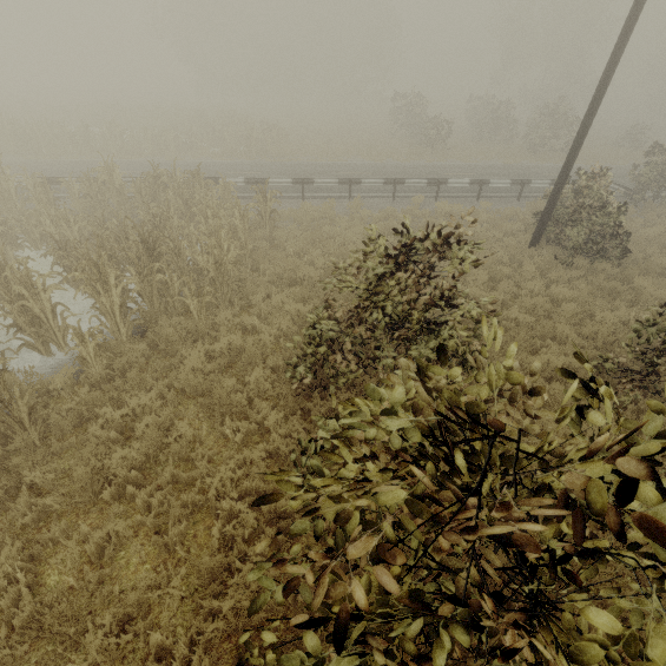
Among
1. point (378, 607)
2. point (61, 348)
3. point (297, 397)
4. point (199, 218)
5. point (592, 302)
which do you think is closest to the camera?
point (378, 607)

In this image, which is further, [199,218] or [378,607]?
[199,218]

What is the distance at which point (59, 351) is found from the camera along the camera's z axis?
7.88m

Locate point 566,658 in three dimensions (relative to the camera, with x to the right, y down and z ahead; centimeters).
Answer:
(123, 173, 199)

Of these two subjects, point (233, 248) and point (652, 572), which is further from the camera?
point (233, 248)

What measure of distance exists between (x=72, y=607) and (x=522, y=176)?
81.1 feet

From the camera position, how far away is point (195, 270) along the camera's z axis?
10697 mm

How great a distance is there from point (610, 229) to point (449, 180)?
8092 millimetres

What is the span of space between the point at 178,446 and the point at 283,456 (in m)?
1.56

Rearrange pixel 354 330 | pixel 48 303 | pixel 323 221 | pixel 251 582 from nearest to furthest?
pixel 251 582 < pixel 354 330 < pixel 48 303 < pixel 323 221

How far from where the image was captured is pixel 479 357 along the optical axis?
12.0 feet

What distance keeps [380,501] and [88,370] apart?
22.0 feet

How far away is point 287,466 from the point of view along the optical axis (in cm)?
575

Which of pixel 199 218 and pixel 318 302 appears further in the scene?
pixel 199 218

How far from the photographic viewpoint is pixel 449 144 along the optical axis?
30508 mm

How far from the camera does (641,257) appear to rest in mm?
12542

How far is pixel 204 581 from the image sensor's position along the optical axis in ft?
13.8

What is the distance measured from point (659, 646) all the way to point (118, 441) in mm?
6351

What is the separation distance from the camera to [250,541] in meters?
4.79

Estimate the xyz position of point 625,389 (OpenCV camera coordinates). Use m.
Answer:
(4.99, 0.98, 6.53)

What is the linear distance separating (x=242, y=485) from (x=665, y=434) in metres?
4.49
